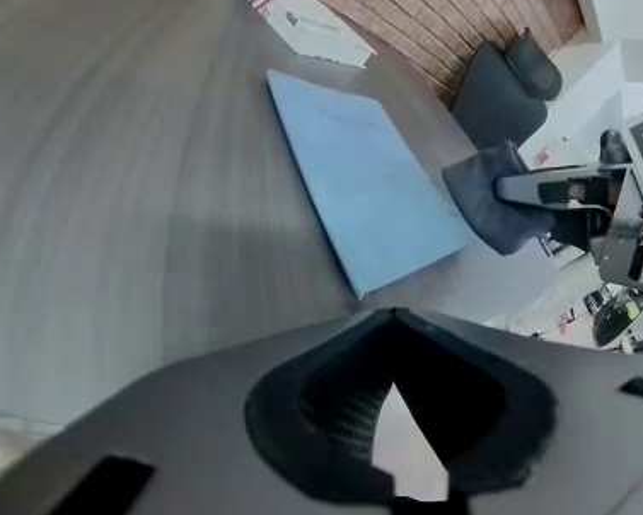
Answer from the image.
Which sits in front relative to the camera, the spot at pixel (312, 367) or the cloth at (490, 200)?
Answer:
The spot at pixel (312, 367)
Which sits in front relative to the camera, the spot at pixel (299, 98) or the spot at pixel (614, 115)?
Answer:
The spot at pixel (299, 98)
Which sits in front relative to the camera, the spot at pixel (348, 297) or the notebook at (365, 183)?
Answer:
The spot at pixel (348, 297)
